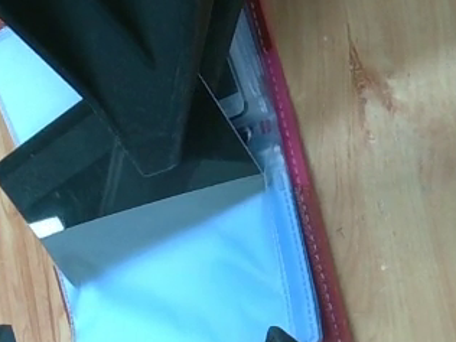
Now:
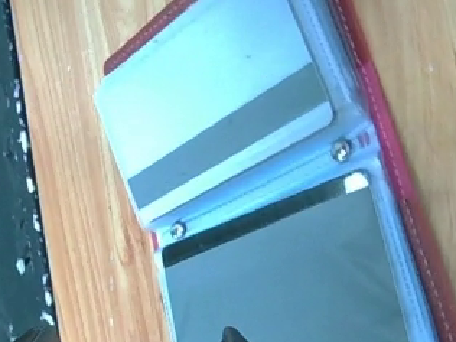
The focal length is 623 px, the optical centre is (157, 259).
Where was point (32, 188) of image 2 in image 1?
out of view
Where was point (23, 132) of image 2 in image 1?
out of view
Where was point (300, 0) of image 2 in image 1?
out of view
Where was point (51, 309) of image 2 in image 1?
out of view
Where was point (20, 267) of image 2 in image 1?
out of view
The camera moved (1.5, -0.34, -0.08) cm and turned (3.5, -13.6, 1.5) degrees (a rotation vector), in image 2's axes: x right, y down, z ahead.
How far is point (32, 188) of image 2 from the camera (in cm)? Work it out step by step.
Match in image 1: out of view, so can't triangulate
Depth ≈ 31.4 cm
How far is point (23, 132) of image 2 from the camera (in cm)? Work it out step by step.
Match in image 1: out of view, so can't triangulate
Depth ≈ 31.7 cm
